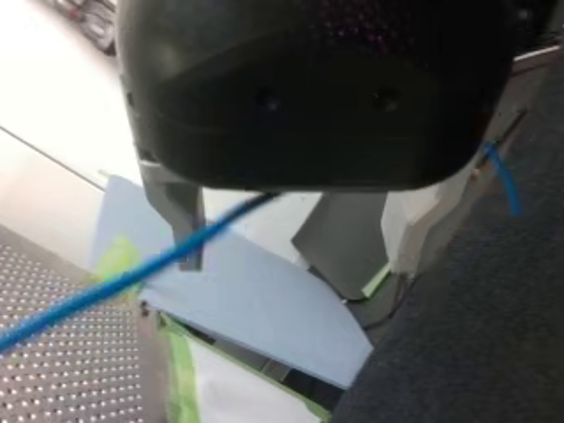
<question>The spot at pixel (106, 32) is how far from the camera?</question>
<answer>Around 117.9 cm</answer>
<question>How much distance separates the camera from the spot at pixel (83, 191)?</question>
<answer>Around 118.9 cm</answer>
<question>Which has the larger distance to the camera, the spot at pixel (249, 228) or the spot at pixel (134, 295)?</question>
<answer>The spot at pixel (249, 228)</answer>
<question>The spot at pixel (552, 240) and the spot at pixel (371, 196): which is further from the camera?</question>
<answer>The spot at pixel (371, 196)</answer>
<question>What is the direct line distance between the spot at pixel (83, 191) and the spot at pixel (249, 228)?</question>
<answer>Around 46.5 cm</answer>
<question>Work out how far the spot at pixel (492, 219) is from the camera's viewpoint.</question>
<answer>Around 82.5 cm</answer>
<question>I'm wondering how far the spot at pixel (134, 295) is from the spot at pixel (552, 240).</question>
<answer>Around 61.1 cm</answer>
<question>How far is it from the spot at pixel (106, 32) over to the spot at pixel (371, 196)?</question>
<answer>Around 74.3 cm</answer>
